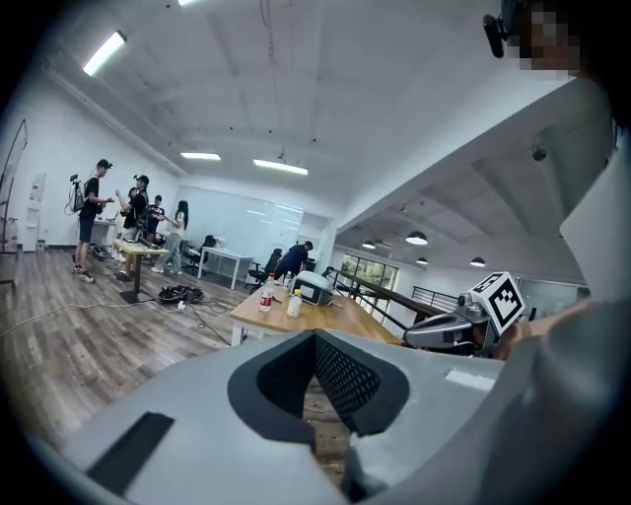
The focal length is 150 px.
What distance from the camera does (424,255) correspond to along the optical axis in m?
6.63

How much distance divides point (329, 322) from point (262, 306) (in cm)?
43.8

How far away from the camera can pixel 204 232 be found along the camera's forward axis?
3.88m

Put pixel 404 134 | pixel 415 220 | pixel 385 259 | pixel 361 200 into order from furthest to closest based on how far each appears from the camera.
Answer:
pixel 385 259 > pixel 415 220 > pixel 361 200 > pixel 404 134

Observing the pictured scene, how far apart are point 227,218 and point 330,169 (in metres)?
3.36

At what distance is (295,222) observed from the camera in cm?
424.6

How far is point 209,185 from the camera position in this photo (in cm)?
395.9

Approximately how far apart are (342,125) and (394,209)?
327.3 centimetres

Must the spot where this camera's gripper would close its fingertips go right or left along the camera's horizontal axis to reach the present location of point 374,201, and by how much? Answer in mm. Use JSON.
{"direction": "right", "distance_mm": 925}

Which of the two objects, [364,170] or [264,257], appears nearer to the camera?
[364,170]

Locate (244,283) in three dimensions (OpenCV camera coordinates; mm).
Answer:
(-1901, 804, 3776)

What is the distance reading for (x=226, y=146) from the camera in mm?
3363

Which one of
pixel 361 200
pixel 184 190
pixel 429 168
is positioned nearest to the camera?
pixel 429 168

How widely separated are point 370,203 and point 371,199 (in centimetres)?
7.2

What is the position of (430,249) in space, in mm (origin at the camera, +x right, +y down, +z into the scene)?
(5983, -250, 6586)

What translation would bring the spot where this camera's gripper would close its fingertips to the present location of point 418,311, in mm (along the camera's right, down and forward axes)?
(772, 377, 838)

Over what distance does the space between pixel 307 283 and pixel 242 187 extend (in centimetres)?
423.6

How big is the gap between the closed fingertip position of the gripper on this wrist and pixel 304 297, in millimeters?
1148

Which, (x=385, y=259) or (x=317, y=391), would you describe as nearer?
(x=317, y=391)

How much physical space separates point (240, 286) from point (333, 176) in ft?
13.49

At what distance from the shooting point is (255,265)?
12.895ft

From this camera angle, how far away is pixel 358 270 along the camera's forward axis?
7232 mm

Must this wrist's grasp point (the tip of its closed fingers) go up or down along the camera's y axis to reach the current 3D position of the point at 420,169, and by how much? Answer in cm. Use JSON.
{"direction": "up", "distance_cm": 86.9}

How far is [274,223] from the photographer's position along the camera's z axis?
4.17 metres

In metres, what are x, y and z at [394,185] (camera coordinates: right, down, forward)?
(0.984, -0.834, 1.608)

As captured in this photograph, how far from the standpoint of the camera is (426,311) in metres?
0.88

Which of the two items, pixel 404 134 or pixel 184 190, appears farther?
pixel 184 190
